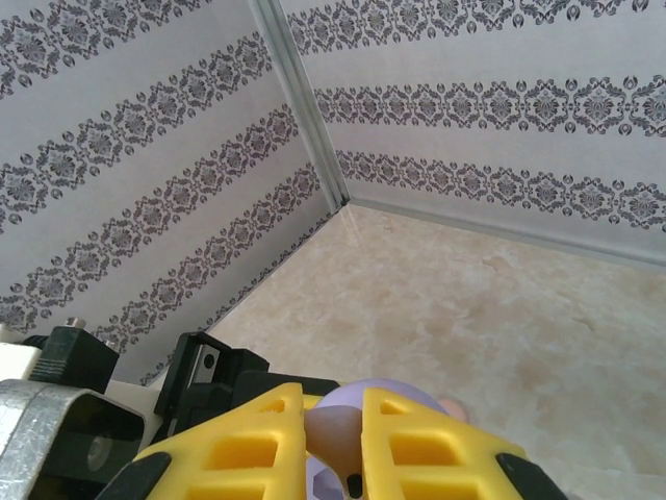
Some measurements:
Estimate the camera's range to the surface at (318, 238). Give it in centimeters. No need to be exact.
83 cm.
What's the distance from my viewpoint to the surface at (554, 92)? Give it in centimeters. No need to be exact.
51 cm.
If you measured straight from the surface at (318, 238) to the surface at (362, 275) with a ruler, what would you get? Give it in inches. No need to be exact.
7 in.
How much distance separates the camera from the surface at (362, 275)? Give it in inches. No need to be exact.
28 in.
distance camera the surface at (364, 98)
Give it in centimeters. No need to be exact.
72 cm.
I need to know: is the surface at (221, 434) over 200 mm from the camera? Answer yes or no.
No.
